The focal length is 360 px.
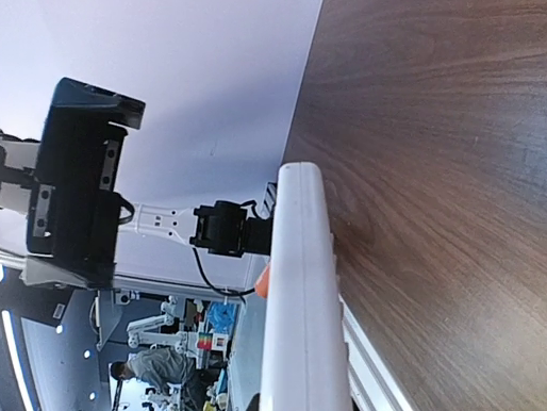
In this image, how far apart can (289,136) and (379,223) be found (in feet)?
1.357

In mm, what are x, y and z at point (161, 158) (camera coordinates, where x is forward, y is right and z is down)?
(747, -241, -102)

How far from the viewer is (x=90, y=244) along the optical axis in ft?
0.760

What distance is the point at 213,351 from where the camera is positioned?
1028mm

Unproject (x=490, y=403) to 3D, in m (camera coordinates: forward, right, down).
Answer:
(0.164, 0.126, 0.116)

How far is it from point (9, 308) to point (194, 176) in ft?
2.131

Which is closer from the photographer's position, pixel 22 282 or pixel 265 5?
pixel 265 5

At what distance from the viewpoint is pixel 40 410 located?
3.359m

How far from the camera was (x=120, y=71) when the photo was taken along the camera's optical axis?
2.223ft

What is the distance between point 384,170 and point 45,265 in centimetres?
29.7

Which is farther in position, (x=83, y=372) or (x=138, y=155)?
(x=83, y=372)

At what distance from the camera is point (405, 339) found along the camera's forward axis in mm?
260

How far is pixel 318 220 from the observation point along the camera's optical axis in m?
0.099

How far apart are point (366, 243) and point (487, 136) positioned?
17.3cm

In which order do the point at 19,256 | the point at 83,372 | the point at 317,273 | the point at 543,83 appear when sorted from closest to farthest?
the point at 317,273
the point at 543,83
the point at 19,256
the point at 83,372

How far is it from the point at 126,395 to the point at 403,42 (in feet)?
14.186

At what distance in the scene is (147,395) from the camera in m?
3.473

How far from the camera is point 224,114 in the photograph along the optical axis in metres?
0.742

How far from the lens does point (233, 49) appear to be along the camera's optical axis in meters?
0.706

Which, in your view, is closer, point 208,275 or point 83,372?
point 208,275

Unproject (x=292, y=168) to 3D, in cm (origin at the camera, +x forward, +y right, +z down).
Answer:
(12.9, 0.7, -1.3)

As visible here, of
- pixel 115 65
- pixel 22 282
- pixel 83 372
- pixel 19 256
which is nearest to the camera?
pixel 115 65

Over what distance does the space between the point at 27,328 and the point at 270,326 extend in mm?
4698
